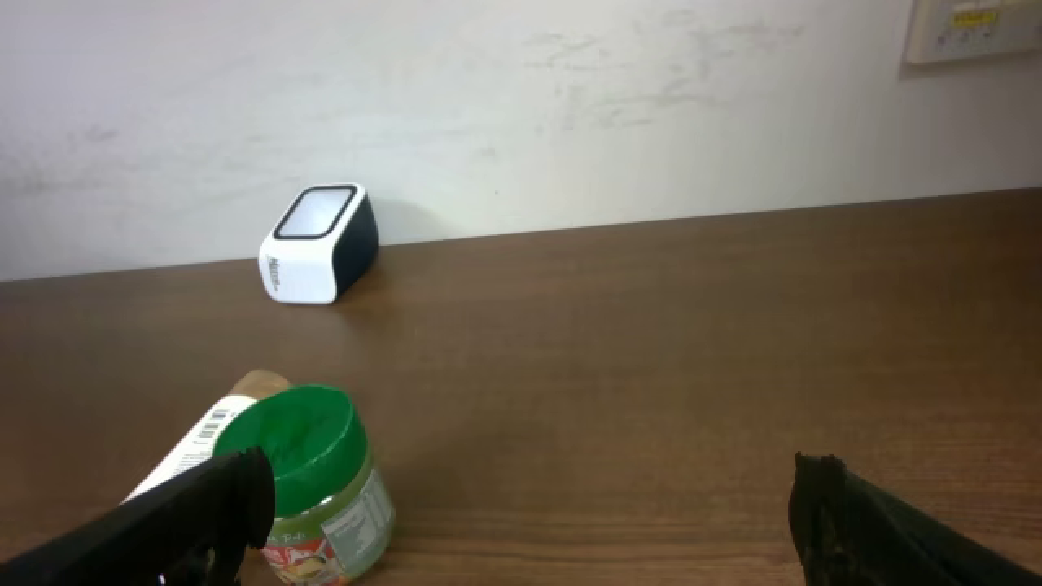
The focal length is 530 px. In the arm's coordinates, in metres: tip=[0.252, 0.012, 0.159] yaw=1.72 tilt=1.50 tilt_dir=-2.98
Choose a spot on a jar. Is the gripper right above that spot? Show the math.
Jar: at (334, 510)
Going straight down, the gripper lands: below the picture
Error right in the picture ≈ -0.103 m
Error up in the picture ≈ 0.095 m
Picture right, in the arm's axes = (cos(yaw), sin(yaw)) = (cos(1.72), sin(1.72)) = (-0.149, 0.989)
Picture up, in the arm's axes = (-sin(yaw), cos(yaw)) = (-0.989, -0.149)
Move = error right * picture right + error up * picture up = -0.103 * (-0.149, 0.989) + 0.095 * (-0.989, -0.149) = (-0.079, -0.116) m
Target = tip + move = (0.252, 0.012) + (-0.079, -0.116) = (0.173, -0.104) m
Distance to move = sqrt((-0.079)^2 + (-0.116)^2) = 0.140 m
Lined up (within 0.02 m)? 0.140 >= 0.02, so no
